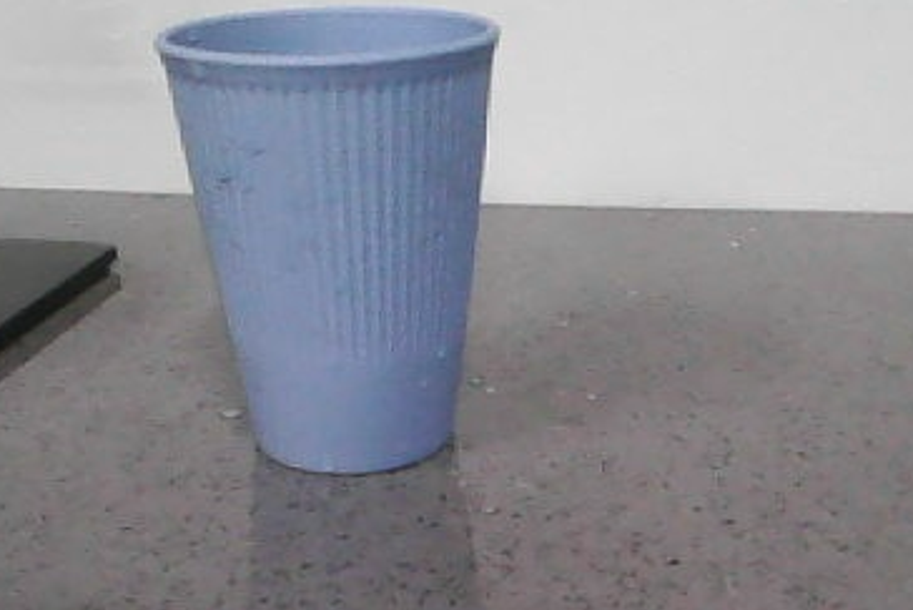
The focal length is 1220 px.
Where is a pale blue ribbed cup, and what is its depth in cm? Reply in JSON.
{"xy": [332, 121], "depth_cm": 26.8}
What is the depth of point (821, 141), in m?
0.523
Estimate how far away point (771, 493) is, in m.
0.311
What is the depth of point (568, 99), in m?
0.533
